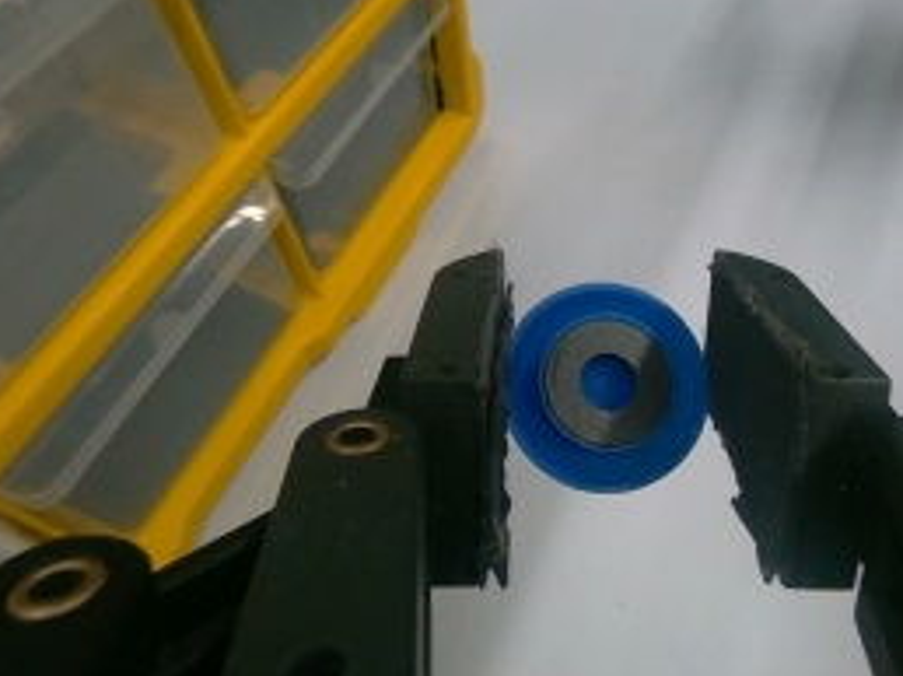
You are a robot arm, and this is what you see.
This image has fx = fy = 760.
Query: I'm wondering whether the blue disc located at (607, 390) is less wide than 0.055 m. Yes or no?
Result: Yes.
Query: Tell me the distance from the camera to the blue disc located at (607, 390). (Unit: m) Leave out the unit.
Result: 0.088
